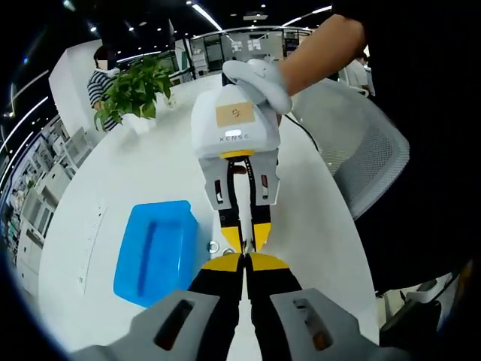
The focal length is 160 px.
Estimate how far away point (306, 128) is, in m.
0.433
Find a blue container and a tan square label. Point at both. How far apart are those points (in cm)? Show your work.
Blue container: at (161, 256), depth ≈ 22.1 cm
Tan square label: at (239, 113), depth ≈ 9.8 cm
Offset in the image plane ≈ 22.0 cm
Depth offset = 22.1 - 9.8 = 12.3 cm
Distance = √(offset in the image plane² + depth offset²) = √(22.0² + 12.3²) = 25.2 cm
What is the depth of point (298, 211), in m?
0.253
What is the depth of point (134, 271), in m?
0.188
